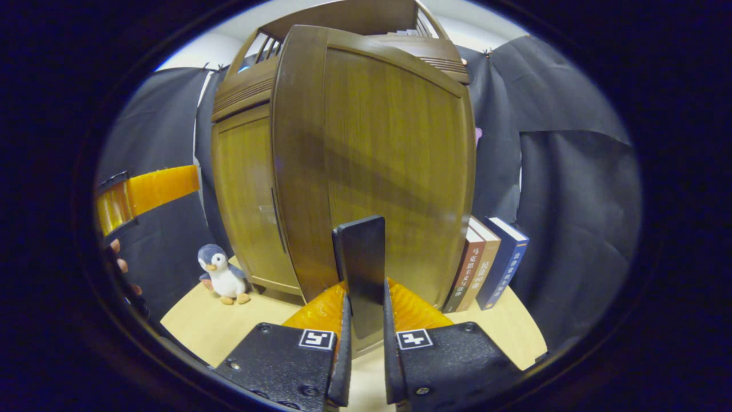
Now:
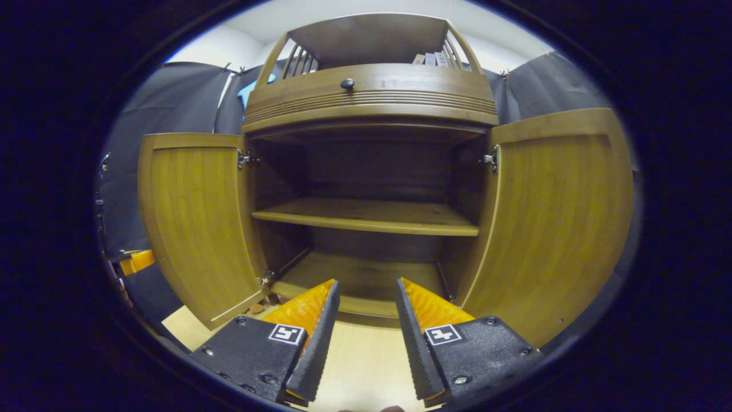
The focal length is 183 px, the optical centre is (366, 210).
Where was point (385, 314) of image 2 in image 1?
hidden
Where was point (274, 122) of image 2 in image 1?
[239, 105]
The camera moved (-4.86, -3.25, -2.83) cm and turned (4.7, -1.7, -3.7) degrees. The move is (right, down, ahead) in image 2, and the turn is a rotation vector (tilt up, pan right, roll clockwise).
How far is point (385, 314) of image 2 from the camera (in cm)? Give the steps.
Same point in image 1: hidden, so can't triangulate
Depth ≈ 44.0 cm
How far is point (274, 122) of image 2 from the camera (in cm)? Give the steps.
Same point in image 1: (239, 105)
Lens distortion: too large to triangulate
Depth ≈ 30.6 cm
